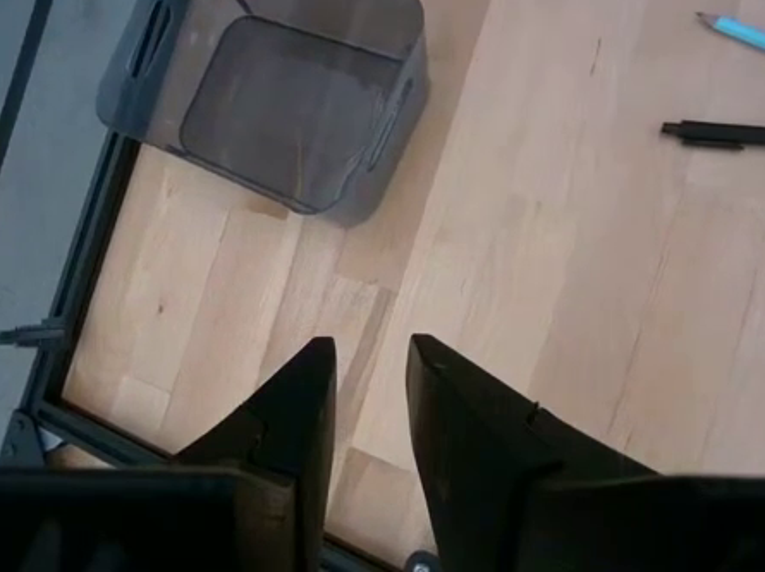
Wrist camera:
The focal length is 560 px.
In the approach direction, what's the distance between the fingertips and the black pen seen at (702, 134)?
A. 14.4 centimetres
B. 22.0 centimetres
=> B
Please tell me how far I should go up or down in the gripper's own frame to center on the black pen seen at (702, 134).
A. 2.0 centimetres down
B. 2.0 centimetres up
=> B
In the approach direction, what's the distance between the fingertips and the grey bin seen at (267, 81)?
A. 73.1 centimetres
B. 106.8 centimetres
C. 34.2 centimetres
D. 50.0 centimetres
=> C
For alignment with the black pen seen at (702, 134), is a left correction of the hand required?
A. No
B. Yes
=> A
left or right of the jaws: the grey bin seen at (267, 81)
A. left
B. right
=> A
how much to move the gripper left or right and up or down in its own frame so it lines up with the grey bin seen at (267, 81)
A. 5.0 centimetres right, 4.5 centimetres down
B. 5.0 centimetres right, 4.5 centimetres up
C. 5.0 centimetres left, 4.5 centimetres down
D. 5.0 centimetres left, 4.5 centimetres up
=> D
